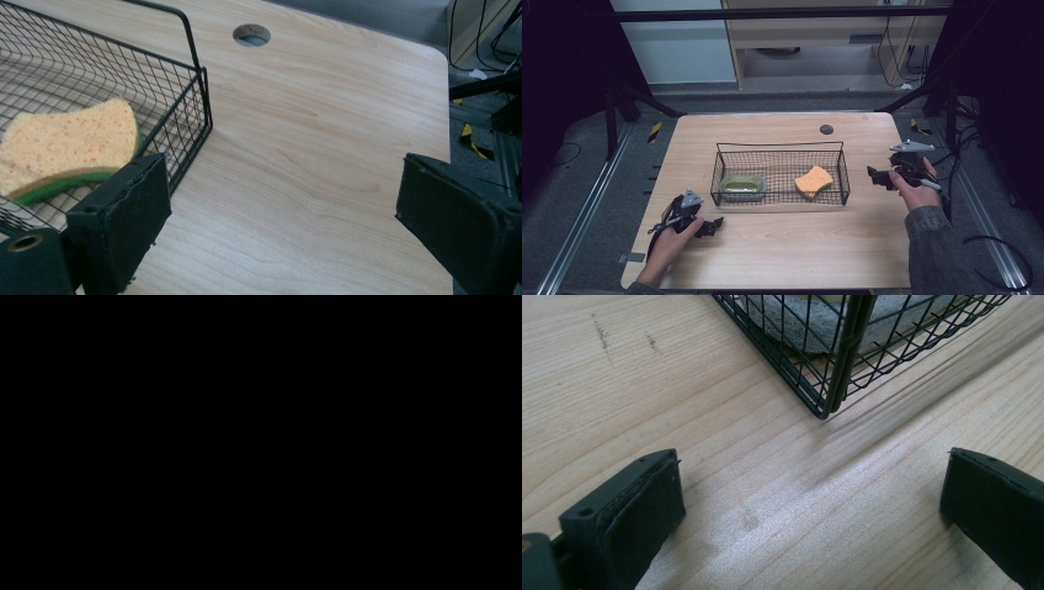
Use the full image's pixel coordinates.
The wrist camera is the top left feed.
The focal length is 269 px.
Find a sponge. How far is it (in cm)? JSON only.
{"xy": [65, 148], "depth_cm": 20.6}
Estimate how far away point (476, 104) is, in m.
1.195
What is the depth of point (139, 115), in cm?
26.3
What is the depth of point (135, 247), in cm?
7.1
